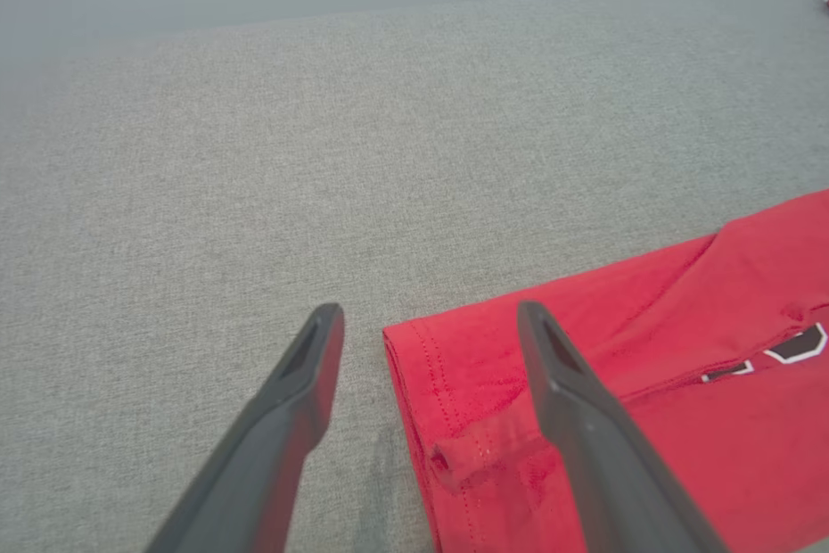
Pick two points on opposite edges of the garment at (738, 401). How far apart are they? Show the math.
Actual size ≈ 13.9 cm
Edges: (685, 243), (789, 551)
Size in the image = sqrt((789 - 685)^2 + (551 - 243)^2) = 325 px
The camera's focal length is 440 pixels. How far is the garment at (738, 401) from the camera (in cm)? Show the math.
Depth = focal length * actual size / size in the image = 440 * 13.9 / 325 = 18.8 cm
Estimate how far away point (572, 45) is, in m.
0.34
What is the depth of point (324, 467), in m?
0.18
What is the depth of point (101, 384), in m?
0.20
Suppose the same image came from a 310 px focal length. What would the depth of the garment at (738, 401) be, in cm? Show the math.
Depth = focal length * actual size / size in the image = 310 * 13.9 / 325 = 13.3 cm
